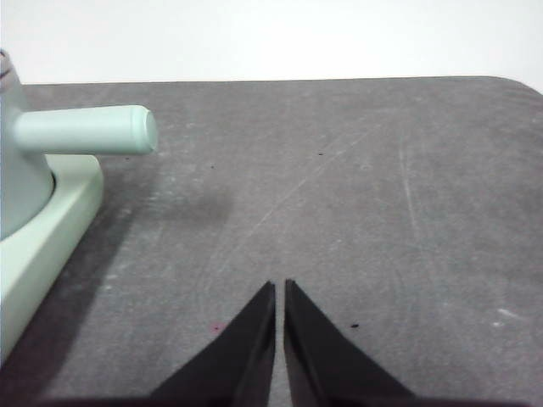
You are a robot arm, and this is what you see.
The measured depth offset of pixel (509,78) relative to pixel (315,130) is 17.6 cm.
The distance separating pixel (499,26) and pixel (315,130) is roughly 39.0 cm.
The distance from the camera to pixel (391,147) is 46.2 cm.
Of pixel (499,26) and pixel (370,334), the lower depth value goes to pixel (370,334).
